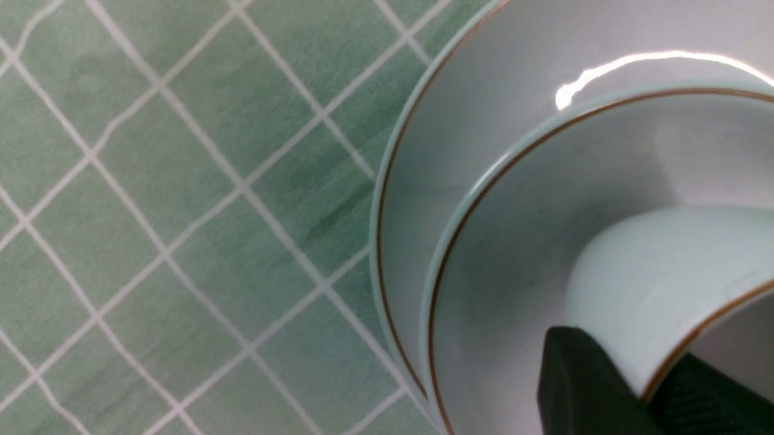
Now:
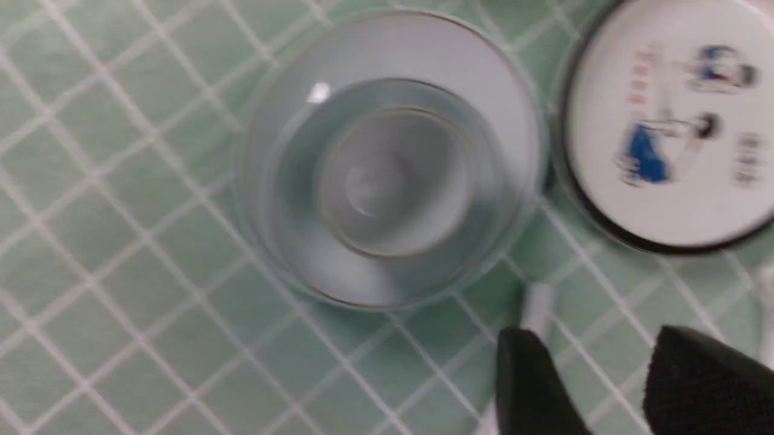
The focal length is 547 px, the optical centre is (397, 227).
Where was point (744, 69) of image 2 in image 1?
out of view
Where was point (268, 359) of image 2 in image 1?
out of view
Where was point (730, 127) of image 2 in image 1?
out of view
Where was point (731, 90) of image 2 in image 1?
out of view
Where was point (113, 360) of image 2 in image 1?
out of view
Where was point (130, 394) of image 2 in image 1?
out of view
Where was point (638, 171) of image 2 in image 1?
out of view
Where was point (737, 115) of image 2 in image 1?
out of view
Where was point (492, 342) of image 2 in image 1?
out of view
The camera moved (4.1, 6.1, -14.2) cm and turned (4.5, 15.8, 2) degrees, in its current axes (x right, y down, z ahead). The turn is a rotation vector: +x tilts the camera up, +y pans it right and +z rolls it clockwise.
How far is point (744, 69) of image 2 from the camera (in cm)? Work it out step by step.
Same point in image 1: out of view, so can't triangulate
Depth by eye ≈ 35.9 cm
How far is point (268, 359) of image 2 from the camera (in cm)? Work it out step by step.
Same point in image 1: out of view, so can't triangulate
Depth by eye ≈ 33.6 cm
